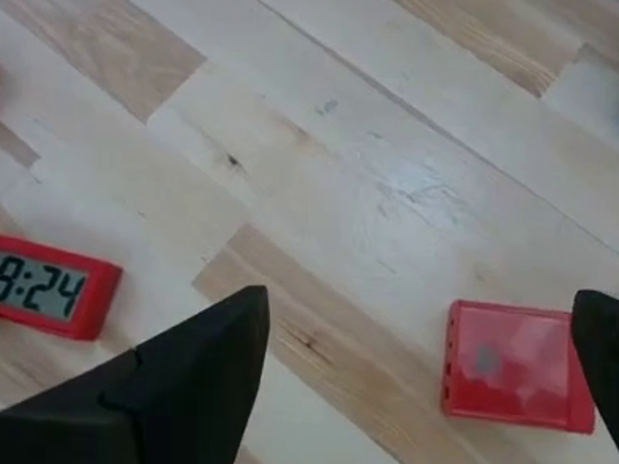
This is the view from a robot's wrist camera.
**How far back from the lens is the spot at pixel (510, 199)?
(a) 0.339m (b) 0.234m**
(b)

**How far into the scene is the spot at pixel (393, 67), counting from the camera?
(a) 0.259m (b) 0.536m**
(a)

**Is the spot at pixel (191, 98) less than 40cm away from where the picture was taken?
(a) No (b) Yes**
(b)

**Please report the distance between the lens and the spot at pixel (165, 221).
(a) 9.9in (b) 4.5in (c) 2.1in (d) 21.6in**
(a)

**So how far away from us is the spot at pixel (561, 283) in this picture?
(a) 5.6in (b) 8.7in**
(b)

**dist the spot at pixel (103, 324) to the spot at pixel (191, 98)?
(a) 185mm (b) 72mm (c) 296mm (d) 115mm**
(d)

